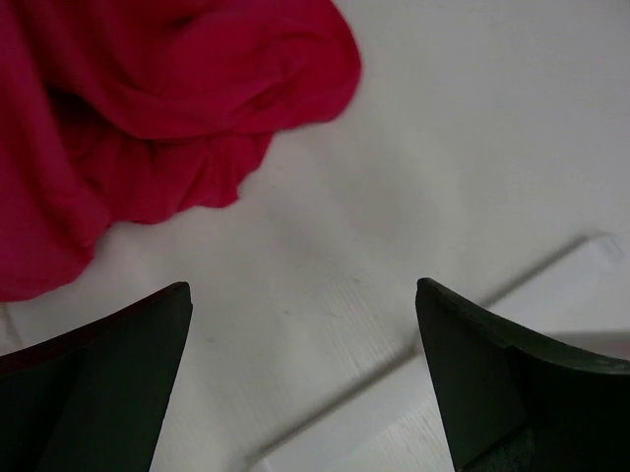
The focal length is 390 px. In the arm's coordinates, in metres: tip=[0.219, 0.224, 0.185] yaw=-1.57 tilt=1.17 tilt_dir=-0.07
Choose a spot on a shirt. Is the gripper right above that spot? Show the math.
Shirt: at (148, 98)
Spot straight below the gripper: (275, 323)
Error right in the picture ≈ -0.093 m
Error up in the picture ≈ 0.140 m
Picture right, in the arm's axes = (cos(yaw), sin(yaw)) = (cos(-1.57), sin(-1.57)) = (0.001, -1.000)
Picture up, in the arm's axes = (-sin(yaw), cos(yaw)) = (1.000, 0.001)
Move = error right × picture right + error up × picture up = -0.093 × (0.001, -1.000) + 0.140 × (1.000, 0.001) = (0.140, 0.093) m
New position = tip + move = (0.219, 0.224) + (0.140, 0.093) = (0.359, 0.317) m
Length of the move = √(0.140² + 0.093²) = 0.168 m
Lined up (within 0.02 m)? 0.168 ≥ 0.02, so no
